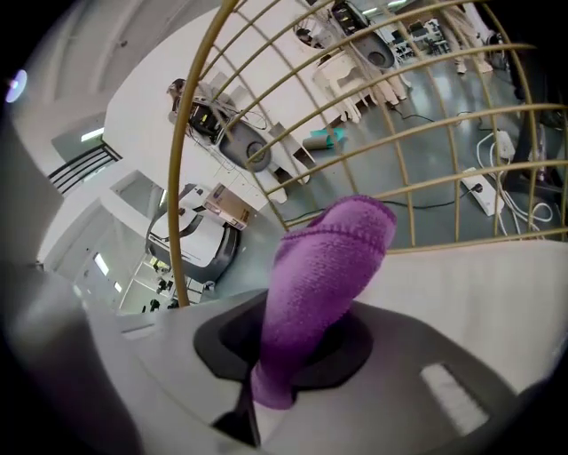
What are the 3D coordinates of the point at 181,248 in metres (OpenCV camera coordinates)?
(-1.128, 0.258, 1.211)

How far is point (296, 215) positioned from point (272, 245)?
33.1cm

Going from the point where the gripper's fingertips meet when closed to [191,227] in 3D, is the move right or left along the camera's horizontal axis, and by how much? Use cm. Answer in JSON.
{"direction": "left", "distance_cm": 103.4}

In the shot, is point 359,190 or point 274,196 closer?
point 359,190

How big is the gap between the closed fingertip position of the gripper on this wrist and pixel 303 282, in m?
0.048

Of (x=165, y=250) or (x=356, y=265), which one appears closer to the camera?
(x=356, y=265)

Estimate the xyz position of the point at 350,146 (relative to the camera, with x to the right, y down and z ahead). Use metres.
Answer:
(0.580, -0.714, 1.056)

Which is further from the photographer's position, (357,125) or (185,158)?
(185,158)

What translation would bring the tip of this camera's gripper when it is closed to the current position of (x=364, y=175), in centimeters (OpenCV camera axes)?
(50.3, -36.5, 65.2)

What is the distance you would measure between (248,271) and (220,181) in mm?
1075

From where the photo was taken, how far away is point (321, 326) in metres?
0.069

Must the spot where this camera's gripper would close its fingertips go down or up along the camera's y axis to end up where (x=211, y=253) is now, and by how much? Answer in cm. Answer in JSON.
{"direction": "down", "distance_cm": 27.4}

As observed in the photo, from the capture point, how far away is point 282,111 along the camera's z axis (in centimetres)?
140.8

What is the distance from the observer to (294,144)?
1.729 m

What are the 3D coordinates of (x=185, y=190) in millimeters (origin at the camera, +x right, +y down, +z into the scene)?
(-1474, -494, 1661)

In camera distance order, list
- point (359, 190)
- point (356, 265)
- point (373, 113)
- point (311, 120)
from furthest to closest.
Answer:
point (311, 120), point (373, 113), point (359, 190), point (356, 265)

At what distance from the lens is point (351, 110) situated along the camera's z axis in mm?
1135

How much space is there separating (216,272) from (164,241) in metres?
0.688

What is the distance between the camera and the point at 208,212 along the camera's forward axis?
1710 mm

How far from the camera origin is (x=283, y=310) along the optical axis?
0.231 ft

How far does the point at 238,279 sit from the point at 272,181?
1.034 meters

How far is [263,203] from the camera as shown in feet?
5.546

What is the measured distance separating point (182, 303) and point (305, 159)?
1.801 metres

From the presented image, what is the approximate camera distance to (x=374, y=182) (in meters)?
0.671

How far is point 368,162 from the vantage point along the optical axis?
2.581ft

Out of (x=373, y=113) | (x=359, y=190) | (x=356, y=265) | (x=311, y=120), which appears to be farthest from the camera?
(x=311, y=120)

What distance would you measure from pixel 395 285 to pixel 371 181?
580mm
